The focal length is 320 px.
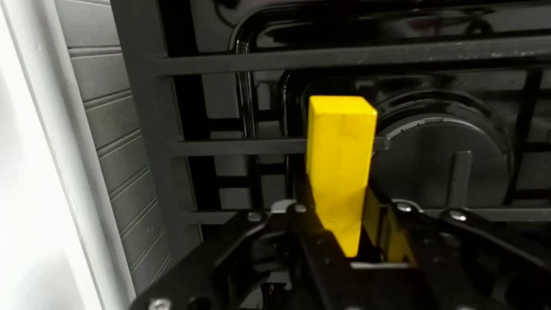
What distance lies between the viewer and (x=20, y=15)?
0.207 meters

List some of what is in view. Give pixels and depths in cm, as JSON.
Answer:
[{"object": "wall", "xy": [38, 180], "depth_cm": 23.1}, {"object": "grates", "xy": [275, 62], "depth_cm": 17.5}, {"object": "block", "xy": [340, 150], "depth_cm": 14.6}]

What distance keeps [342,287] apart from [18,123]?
24.3cm

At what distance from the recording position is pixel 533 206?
199 millimetres

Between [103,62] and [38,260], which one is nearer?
[38,260]

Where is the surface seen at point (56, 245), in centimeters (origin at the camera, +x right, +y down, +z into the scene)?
(-17.2, 6.9, 24.6)

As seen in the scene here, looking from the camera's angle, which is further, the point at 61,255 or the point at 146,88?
the point at 61,255

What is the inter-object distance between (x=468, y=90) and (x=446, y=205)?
0.081m

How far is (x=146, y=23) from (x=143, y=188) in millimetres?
226

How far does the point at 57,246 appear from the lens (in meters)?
0.247

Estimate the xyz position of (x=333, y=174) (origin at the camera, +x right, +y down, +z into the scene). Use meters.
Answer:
(0.027, 0.008, 0.150)

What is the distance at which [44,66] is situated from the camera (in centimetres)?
22.3

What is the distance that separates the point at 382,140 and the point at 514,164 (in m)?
0.121

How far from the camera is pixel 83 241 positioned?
26.1 centimetres

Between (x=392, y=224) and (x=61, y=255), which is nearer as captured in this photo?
(x=392, y=224)

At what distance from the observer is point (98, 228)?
10.79 inches

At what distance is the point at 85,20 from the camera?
0.882ft

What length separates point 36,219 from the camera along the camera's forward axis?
0.231 metres
